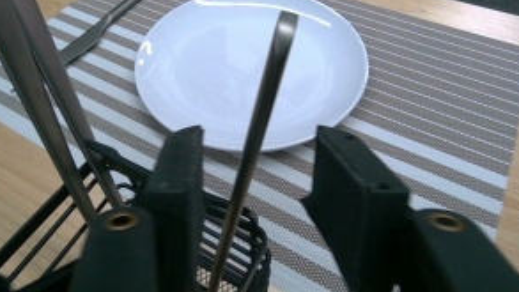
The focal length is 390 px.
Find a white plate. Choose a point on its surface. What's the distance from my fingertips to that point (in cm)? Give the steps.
Where the fingertips would meet: pixel (256, 158), depth ≈ 11.2 cm
White plate: pixel (204, 46), depth ≈ 36.7 cm
Ahead = object depth - fingertip depth = 36.7 - 11.2 = 25.5 cm
Right of the fingertips ≈ -2.9 cm
Down from the fingertips ≈ -9.1 cm
Total distance = √(ahead² + right² + down²) = √(25.5² + (-2.9)² + (-9.1)²) = 27.2 cm
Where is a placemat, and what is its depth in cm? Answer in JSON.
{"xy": [436, 114], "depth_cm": 31.0}
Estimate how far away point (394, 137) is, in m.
0.299
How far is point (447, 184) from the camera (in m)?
0.272
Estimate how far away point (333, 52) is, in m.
0.348
